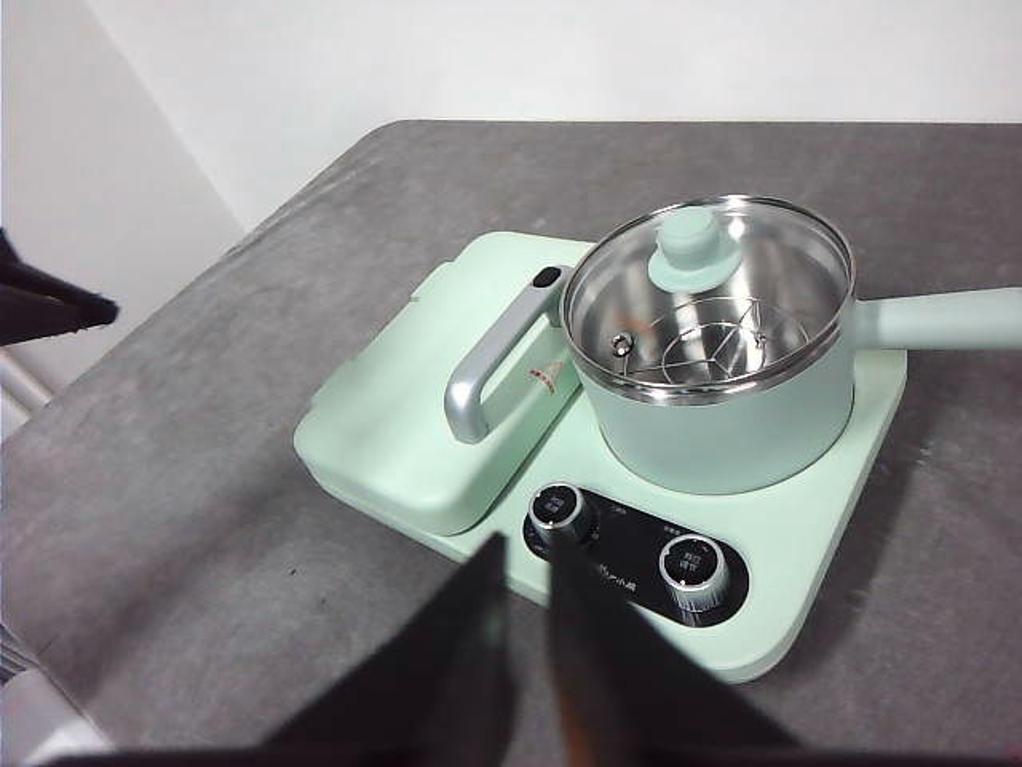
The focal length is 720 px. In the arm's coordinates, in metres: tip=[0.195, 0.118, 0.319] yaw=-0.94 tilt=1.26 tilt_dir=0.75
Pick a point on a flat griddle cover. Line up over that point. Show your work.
Flat griddle cover: at (417, 416)
Going straight down, the gripper lands: below the image
Gap right in the image ≈ -0.143 m
Gap up in the image ≈ 0.274 m
Image right, in the arm's axes = (cos(yaw), sin(yaw)) = (cos(-0.94), sin(-0.94)) = (0.590, -0.808)
Image up, in the arm's axes = (-sin(yaw), cos(yaw)) = (0.808, 0.590)
Move = gap right × image right + gap up × image up = -0.143 × (0.590, -0.808) + 0.274 × (0.808, 0.590) = (0.137, 0.277) m
Goal = tip + move = (0.195, 0.118) + (0.137, 0.277) = (0.332, 0.395) m
Distance to move = √(0.137² + 0.277²) = 0.309 m
Lined up before moving (within 0.02 m)? 0.309 ≥ 0.02, so no
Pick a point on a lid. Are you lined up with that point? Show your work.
Lid: at (703, 294)
Going straight down, the gripper lands: below the image
Gap right in the image ≈ 0.052 m
Gap up in the image ≈ 0.247 m
Image right, in the arm's axes = (cos(yaw), sin(yaw)) = (cos(-0.94), sin(-0.94)) = (0.590, -0.808)
Image up, in the arm's axes = (-sin(yaw), cos(yaw)) = (0.808, 0.590)
Move = gap right × image right + gap up × image up = 0.052 × (0.590, -0.808) + 0.247 × (0.808, 0.590) = (0.230, 0.104) m
Goal = tip + move = (0.195, 0.118) + (0.230, 0.104) = (0.425, 0.222) m
Distance to move = √(0.230² + 0.104²) = 0.252 m
Lined up (within 0.02 m)? 0.252 ≥ 0.02, so no
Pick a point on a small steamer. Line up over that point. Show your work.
Small steamer: at (727, 422)
Going straight down, the gripper lands: below the image
Gap right in the image ≈ 0.046 m
Gap up in the image ≈ 0.185 m
Image right, in the arm's axes = (cos(yaw), sin(yaw)) = (cos(-0.94), sin(-0.94)) = (0.590, -0.808)
Image up, in the arm's axes = (-sin(yaw), cos(yaw)) = (0.808, 0.590)
Move = gap right × image right + gap up × image up = 0.046 × (0.590, -0.808) + 0.185 × (0.808, 0.590) = (0.177, 0.072) m
Goal = tip + move = (0.195, 0.118) + (0.177, 0.072) = (0.372, 0.190) m
Distance to move = √(0.177² + 0.072²) = 0.191 m
Lined up before moving (within 0.02 m)? 0.191 ≥ 0.02, so no
